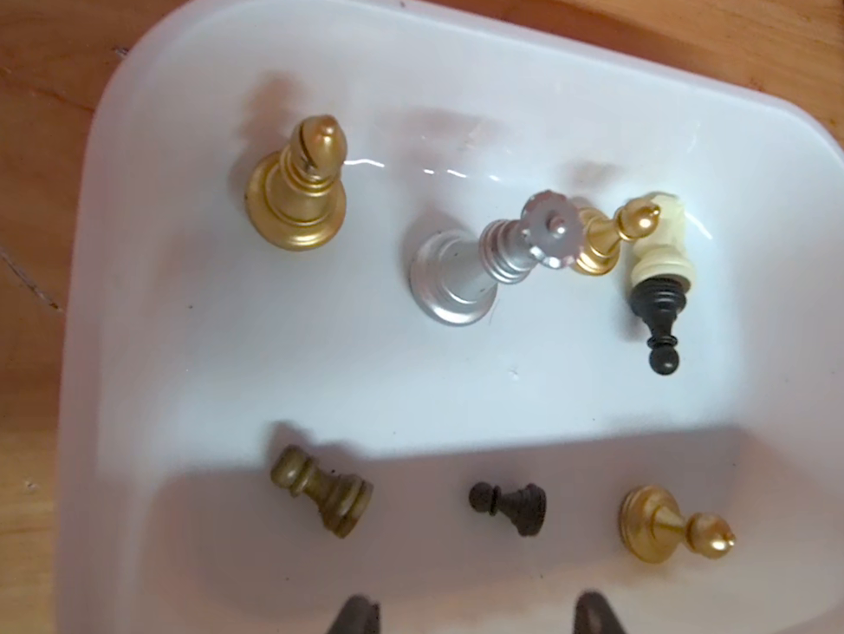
Of the gold pawn at column 677, row 528 and the dull gold rook, how many sit further right in the photo than the dull gold rook: one or none? Answer: one
From the wrist camera's view, on which side of the gripper, right or left, could another object sit while sharing the gold bishop's side? Answer: left
When swapping the dull gold rook and the silver queen, which object travels toward the left of the frame: the silver queen or the dull gold rook? Answer: the silver queen
Would it be wrong to deny that the gold pawn at column 677, row 528 is to the right of the silver queen, from the camera's perspective? Answer: yes
If the photo were flipped upside down, which of the gold bishop or the dull gold rook would end up nearer the bottom edge? Answer: the gold bishop
One person says the small black pawn at column 508, row 506 is left of the gold bishop in the camera view; another says right. Which word did the correct person use: left or right? Answer: right
